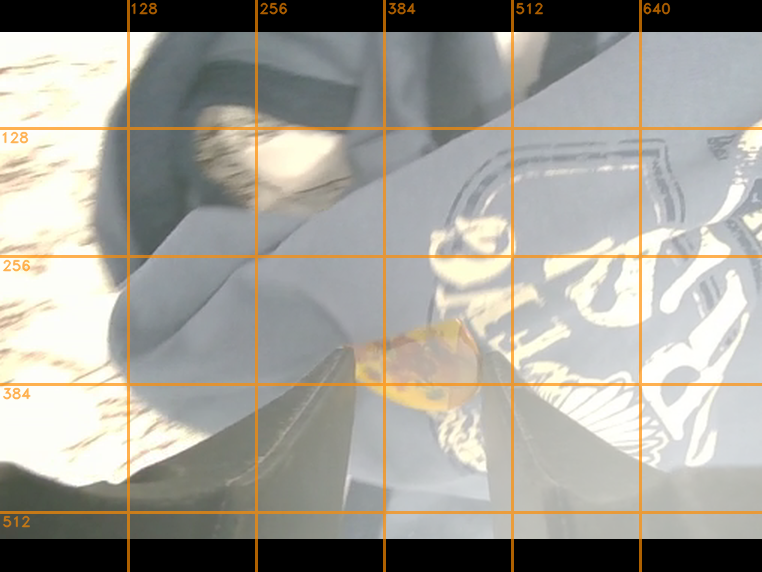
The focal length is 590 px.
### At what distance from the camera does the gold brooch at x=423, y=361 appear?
around 5.4 in

